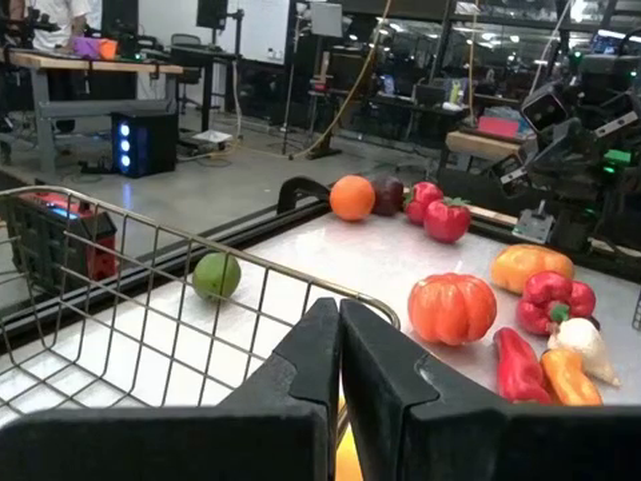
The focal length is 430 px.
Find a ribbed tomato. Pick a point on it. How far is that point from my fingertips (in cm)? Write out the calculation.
Where the fingertips would meet: at (338, 320), depth ≈ 11.0 cm
Ribbed tomato: at (452, 298), depth ≈ 38.3 cm
Forward = object depth - fingertip depth = 38.3 - 11.0 = 27.3 cm
Right of the fingertips ≈ 12.6 cm
Down from the fingertips ≈ 2.9 cm
Straight-line distance = sqrt(forward^2 + right^2 + down^2) = sqrt(27.3^2 + 12.6^2 + 2.9^2) = 30.2 cm
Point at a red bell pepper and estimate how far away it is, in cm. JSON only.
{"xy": [521, 381], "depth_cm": 32.9}
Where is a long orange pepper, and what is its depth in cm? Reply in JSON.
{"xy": [577, 393], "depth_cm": 32.2}
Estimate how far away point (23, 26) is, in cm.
280.0
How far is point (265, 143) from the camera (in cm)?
513.8
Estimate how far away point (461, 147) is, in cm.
201.0
